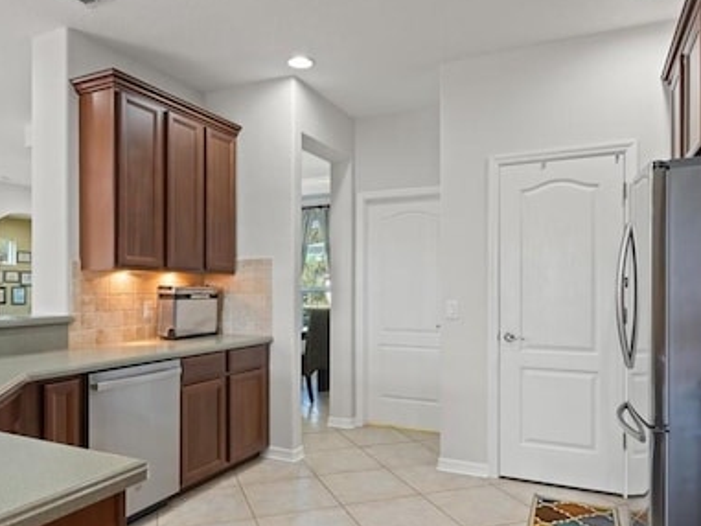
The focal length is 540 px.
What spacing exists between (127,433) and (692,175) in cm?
286

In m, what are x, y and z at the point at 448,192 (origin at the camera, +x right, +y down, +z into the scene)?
(0.66, -0.48, 3.72)

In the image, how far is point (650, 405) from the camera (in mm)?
2301

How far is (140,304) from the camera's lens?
3697mm

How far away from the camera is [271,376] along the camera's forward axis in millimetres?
3942

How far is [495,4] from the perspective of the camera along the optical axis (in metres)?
3.00

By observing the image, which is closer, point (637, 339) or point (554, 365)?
point (637, 339)

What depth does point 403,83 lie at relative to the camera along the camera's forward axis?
416 centimetres

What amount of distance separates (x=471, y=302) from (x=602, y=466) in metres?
1.25

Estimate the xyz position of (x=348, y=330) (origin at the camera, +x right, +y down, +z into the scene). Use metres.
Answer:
(-0.02, 0.62, 4.92)

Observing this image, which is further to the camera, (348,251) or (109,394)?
(348,251)

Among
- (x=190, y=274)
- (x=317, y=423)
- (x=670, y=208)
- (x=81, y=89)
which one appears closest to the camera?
(x=670, y=208)

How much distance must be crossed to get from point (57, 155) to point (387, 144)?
276 cm

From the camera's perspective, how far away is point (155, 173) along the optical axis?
3409mm

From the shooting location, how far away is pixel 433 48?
3545 mm

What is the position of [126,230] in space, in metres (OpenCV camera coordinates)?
(-1.35, -0.19, 3.18)

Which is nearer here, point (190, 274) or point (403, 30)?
point (403, 30)

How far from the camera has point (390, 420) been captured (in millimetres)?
4864

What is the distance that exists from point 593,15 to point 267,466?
3490 millimetres

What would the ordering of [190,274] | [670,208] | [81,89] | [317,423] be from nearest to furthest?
[670,208], [81,89], [190,274], [317,423]

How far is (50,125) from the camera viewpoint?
10.5 ft

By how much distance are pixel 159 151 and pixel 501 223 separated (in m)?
2.27

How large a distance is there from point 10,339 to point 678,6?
160 inches
